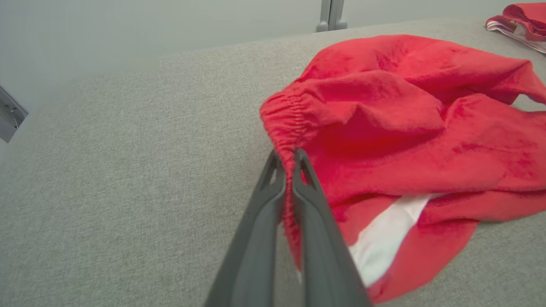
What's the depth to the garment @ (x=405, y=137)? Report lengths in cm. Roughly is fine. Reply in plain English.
The garment @ (x=405, y=137) sits about 17 cm away.
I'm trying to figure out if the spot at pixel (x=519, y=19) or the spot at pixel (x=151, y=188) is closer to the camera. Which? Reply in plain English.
It's the spot at pixel (x=151, y=188).
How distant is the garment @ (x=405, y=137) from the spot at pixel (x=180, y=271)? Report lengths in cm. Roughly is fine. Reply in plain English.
Close to 19 cm.
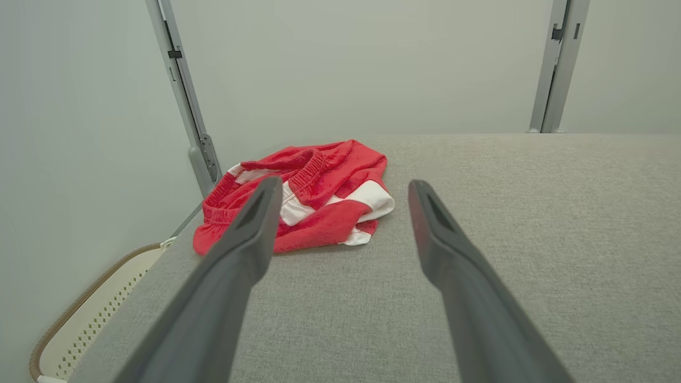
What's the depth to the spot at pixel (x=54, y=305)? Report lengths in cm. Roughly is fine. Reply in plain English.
The spot at pixel (x=54, y=305) sits about 52 cm away.
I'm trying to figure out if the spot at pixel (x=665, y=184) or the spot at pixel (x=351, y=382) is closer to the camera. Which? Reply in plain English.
It's the spot at pixel (x=351, y=382).
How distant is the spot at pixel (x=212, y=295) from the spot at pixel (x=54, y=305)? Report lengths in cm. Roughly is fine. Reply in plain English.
Close to 66 cm.
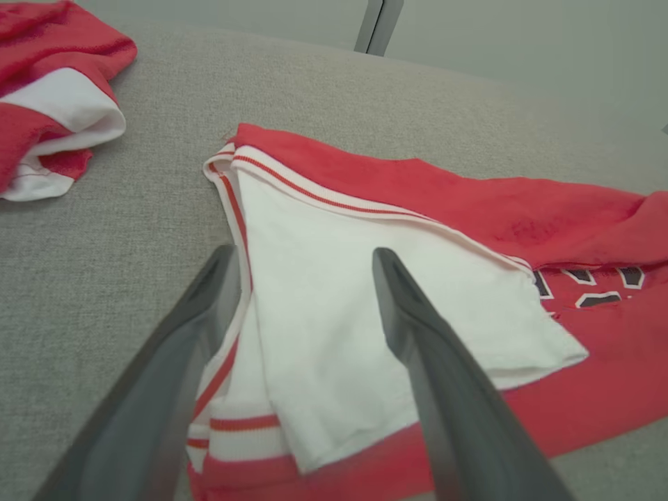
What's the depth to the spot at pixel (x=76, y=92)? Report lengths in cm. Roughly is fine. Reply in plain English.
The spot at pixel (x=76, y=92) sits about 15 cm away.
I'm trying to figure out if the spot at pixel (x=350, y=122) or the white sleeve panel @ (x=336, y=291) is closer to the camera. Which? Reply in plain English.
It's the white sleeve panel @ (x=336, y=291).
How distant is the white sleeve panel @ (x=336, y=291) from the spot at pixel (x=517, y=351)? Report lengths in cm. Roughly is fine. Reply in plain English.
Close to 8 cm.
